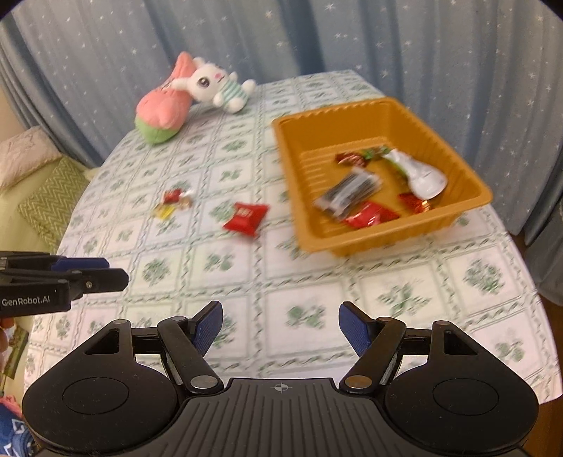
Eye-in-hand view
Operator: What's the depth to the orange tray at pixel (468, 178)? Answer in mm. A rough figure will do. Say it as you would aloud.
Robot: Two hundred thirty-three millimetres
Operator: Looking at this photo, what's the depth of the red snack packet at pixel (245, 220)? Answer in mm. A rough figure will do. Say it as you would aloud.
Robot: Three hundred twenty-four millimetres
Operator: Measure the straight-line distance from the red snack packet at pixel (245, 220) to the point at (267, 394). Answer in mm. A rough figure will do. Say it as you would aloud.
Robot: Two hundred eighty-one millimetres
Operator: How far does the orange tray at pixel (468, 178) sit from the point at (282, 283)? Answer in mm. A rough figure will do. Say it as you would aloud.
Robot: Two hundred forty-five millimetres
Operator: Of the two, the point at (338, 36) and the point at (267, 394), which is closest to the camera?
Robot: The point at (267, 394)
